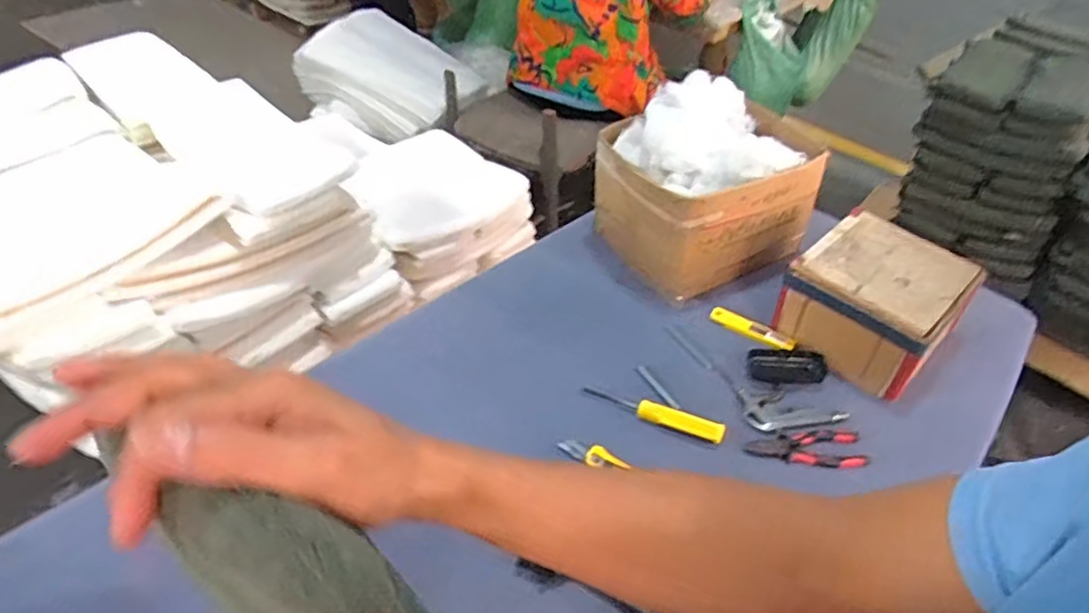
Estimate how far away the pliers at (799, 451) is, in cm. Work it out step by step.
Edges: (752, 455), (866, 455)
True size across the line of sight: about 14.6 cm
Size in the image = 866 - 752 = 114 px
Focal length: about 640 px
Depth = focal length * true size / size in the image = 640 * 14.6 / 114 = 82.0 cm
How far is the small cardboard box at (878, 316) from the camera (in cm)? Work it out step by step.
Edges: (797, 256), (938, 345)
True size across the line of sight: about 24.9 cm
Size in the image = sqrt((938 - 797)^2 + (345 - 256)^2) = 167 px
Depth = focal length * true size / size in the image = 640 * 24.9 / 167 = 95.4 cm
